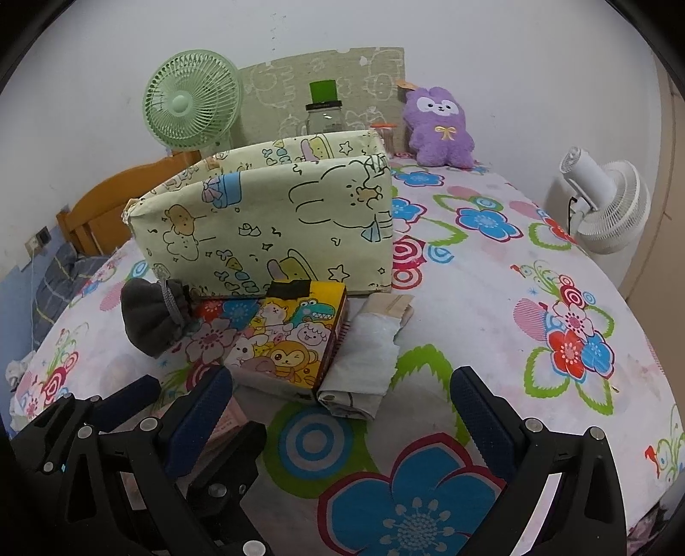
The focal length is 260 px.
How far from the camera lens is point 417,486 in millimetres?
89

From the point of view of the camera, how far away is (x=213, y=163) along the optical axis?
248 mm

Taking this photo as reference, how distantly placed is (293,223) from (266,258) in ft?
0.103

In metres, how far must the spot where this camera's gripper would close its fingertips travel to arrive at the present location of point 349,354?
0.007

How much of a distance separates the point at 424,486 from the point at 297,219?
6.00 inches

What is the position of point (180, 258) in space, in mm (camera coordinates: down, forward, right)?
(-25, 165, -116)

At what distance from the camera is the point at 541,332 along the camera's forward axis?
138mm

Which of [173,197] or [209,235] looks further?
[209,235]

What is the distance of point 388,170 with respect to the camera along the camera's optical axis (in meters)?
0.127

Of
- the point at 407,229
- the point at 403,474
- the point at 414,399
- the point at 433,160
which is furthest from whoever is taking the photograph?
the point at 433,160

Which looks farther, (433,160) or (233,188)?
(433,160)

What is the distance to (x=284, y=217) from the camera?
5.75 inches

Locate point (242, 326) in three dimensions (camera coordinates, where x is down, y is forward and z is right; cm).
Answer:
(2.4, 17.7, -6.9)

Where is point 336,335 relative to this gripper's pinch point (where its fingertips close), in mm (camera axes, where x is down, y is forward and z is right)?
(-13, 17, -3)

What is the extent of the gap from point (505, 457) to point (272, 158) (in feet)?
0.989

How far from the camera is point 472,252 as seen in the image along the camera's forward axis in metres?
0.214

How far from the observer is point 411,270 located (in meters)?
0.203

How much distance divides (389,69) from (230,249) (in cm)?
58.2

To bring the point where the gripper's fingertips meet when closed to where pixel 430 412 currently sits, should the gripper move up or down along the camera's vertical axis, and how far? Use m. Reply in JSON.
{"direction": "down", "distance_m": 0.022}

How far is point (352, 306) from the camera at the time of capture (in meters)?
0.179

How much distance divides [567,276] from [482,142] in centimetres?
51.9

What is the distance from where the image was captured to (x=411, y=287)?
18.8cm

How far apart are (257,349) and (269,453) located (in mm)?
55

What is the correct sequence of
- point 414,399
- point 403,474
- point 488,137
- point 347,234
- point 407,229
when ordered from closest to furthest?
1. point 403,474
2. point 414,399
3. point 347,234
4. point 407,229
5. point 488,137

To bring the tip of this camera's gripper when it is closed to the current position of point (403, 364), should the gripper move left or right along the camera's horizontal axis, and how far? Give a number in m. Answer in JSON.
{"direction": "right", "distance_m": 0.034}

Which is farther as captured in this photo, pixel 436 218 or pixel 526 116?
pixel 526 116

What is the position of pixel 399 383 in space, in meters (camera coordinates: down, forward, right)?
(0.048, 0.131, 0.031)
